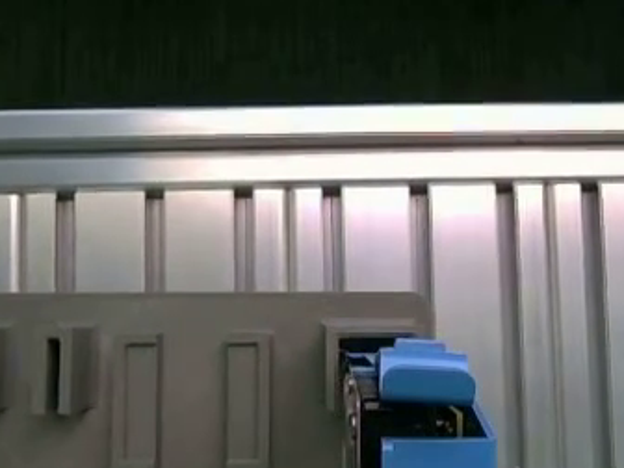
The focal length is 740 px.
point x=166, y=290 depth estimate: 13 in
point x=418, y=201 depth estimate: 13 in
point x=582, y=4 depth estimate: 46 in
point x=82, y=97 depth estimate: 45 in
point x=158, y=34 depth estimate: 46 in
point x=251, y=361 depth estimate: 12 in
